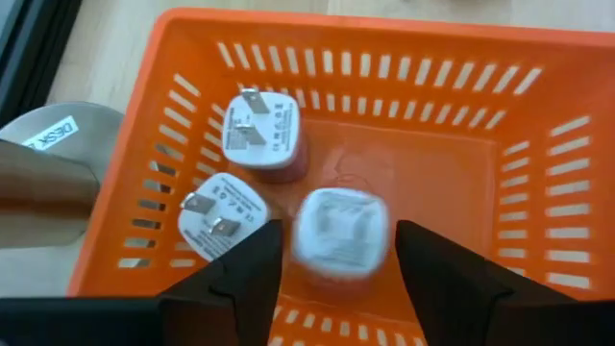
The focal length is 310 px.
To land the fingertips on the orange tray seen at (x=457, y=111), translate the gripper 0.049 m to the right, 0.037 m up and 0.030 m forward.
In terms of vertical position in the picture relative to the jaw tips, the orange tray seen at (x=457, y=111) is further up.
